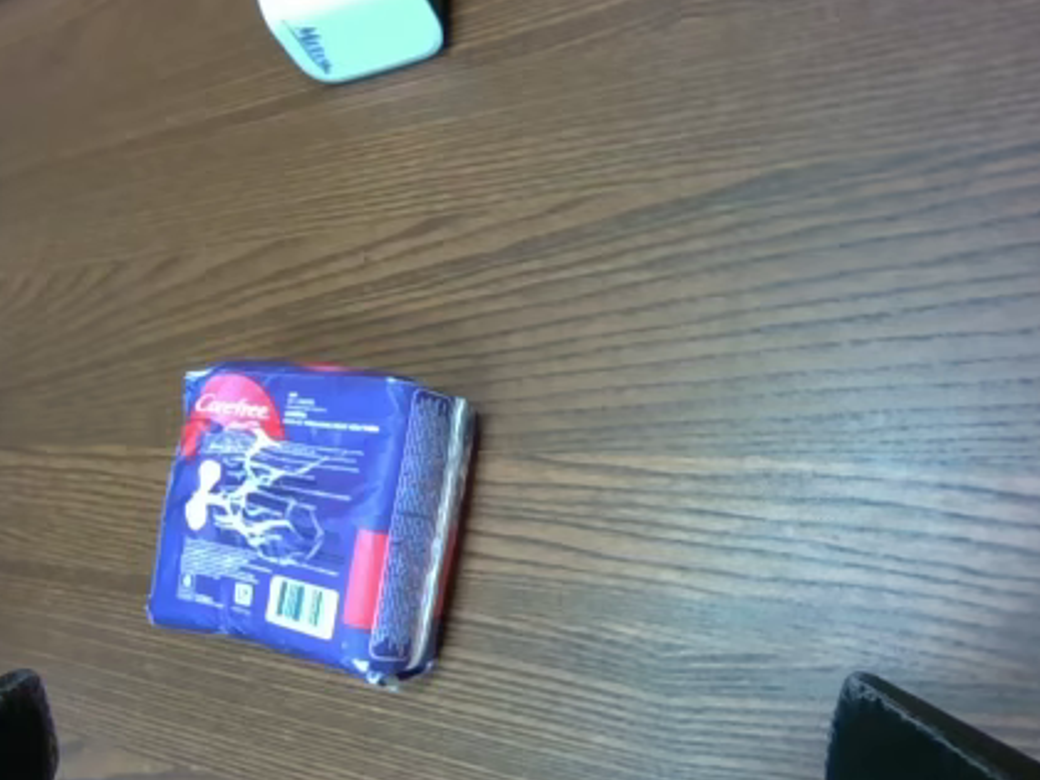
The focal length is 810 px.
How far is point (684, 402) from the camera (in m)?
0.33
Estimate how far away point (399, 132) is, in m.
0.43
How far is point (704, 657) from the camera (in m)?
0.30
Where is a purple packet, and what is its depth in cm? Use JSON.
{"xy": [325, 449], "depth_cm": 33.2}
